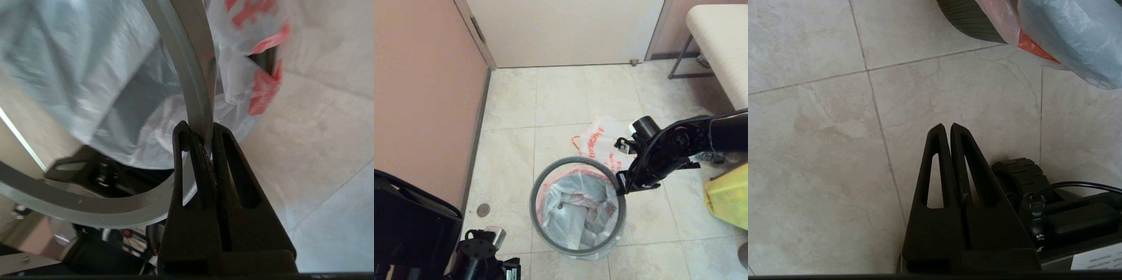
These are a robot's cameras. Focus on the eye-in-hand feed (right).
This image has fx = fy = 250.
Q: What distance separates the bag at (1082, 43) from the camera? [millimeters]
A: 150 millimeters, roughly.
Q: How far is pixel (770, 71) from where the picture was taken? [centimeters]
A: Approximately 36.2 centimeters.
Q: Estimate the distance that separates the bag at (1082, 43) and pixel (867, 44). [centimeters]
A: Roughly 31.1 centimeters in a straight line.
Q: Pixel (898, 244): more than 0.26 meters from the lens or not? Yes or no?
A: Yes.
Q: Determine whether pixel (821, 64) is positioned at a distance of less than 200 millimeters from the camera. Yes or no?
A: No.
